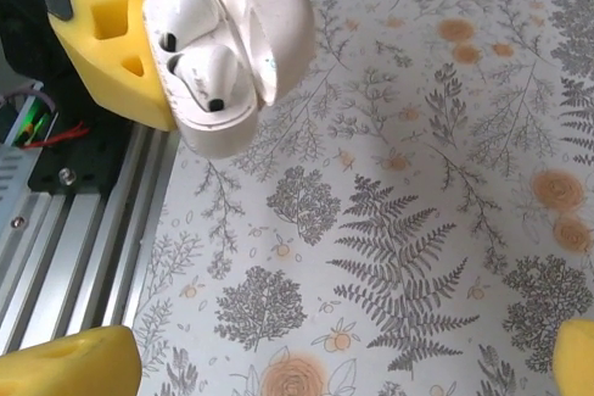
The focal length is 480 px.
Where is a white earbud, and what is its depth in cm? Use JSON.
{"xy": [192, 12], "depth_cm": 11.8}
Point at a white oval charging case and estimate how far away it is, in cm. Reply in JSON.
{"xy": [268, 22], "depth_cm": 10.6}
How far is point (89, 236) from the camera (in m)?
0.376
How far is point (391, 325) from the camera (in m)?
0.320
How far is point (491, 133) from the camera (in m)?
0.421
